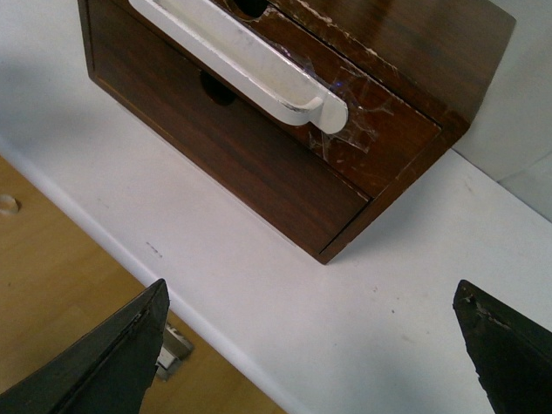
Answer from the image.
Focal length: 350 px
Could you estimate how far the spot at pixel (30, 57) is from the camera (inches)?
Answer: Roughly 15.8 in.
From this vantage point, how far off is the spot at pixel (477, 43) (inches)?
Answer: Roughly 11.5 in.
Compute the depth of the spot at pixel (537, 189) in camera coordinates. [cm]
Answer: Roughly 53.1 cm.
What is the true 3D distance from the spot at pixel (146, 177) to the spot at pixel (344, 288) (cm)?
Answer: Roughly 23.9 cm.
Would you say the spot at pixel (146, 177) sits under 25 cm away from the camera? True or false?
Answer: False.
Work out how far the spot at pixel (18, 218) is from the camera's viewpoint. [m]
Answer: Roughly 1.034 m.
